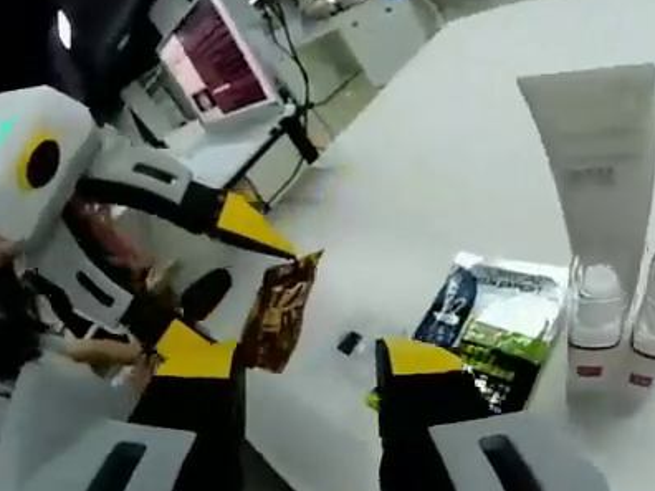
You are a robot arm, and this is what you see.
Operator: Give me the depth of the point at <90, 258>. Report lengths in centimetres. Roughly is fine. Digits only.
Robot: 15
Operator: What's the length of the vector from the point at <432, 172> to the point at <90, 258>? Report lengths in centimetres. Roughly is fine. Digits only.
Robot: 40
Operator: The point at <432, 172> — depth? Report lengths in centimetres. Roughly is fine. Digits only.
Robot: 44
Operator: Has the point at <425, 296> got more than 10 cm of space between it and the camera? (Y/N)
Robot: Y
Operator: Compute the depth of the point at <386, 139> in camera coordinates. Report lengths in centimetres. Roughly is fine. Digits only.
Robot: 58
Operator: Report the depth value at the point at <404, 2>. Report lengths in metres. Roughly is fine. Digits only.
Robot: 2.02
